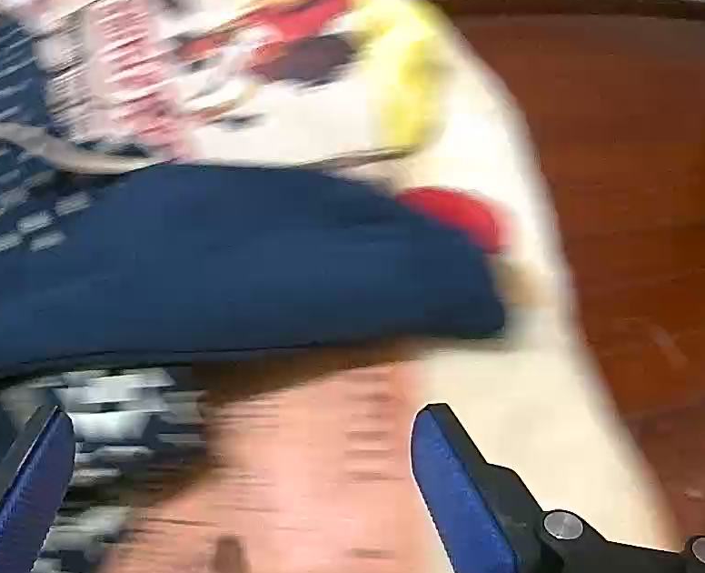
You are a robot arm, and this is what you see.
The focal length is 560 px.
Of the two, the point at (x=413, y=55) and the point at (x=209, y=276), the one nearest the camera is the point at (x=209, y=276).
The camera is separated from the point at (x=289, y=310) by 21.6 centimeters.
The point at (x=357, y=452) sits 19.9 centimeters from the camera.
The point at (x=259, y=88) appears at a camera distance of 37.9 centimeters.
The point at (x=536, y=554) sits 7.5 centimeters from the camera.
